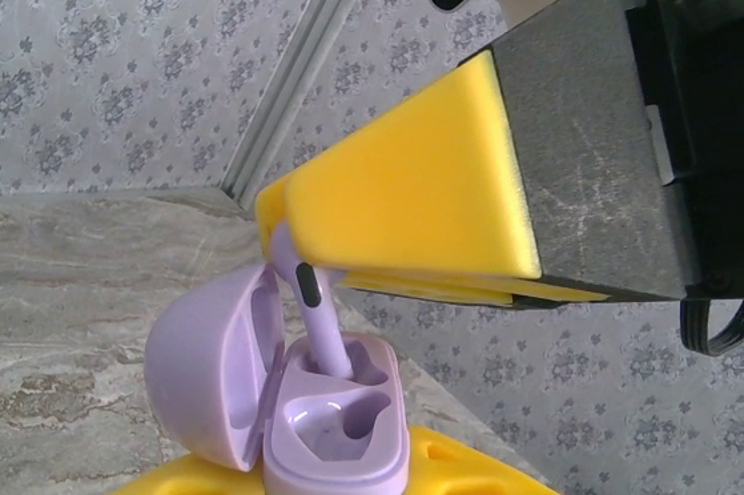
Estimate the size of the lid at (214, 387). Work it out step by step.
Actual span ~ 2.7 cm
Opposite edges: (214, 280), (214, 462)
Span in the image = 462 - 280 = 182 px
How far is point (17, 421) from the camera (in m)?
0.339
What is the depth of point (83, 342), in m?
0.418
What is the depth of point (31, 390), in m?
0.361
